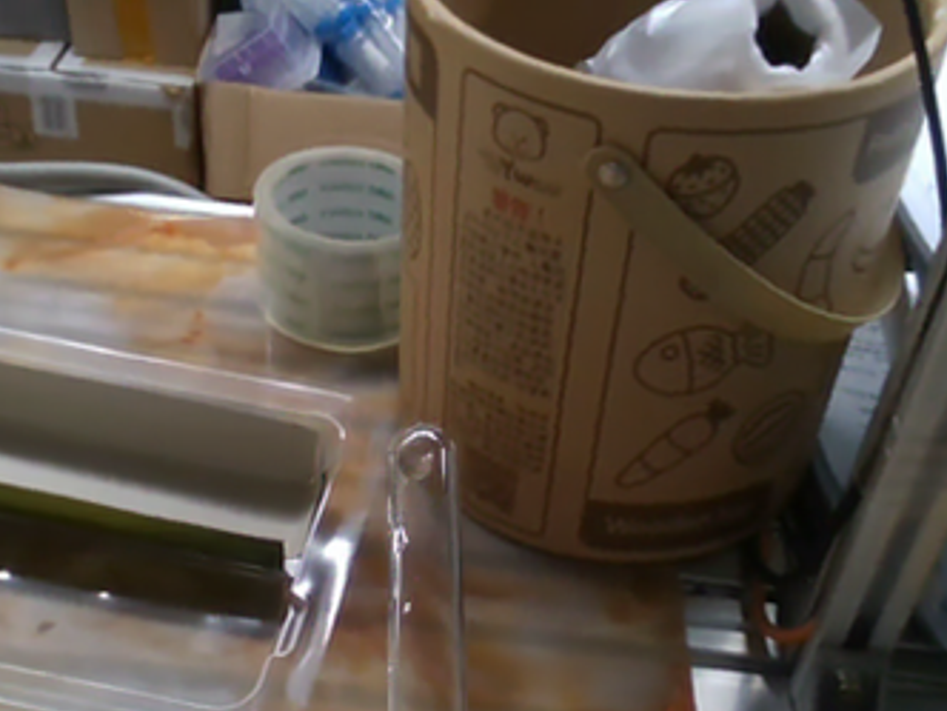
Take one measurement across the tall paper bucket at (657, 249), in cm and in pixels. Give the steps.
Actual size ~ 19.9 cm
Opposite edges: (403, 276), (899, 276)
Size in pixels = 899 - 403 = 496 px
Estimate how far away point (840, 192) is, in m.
0.441
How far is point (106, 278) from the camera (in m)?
0.677
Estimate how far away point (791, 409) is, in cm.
52.1
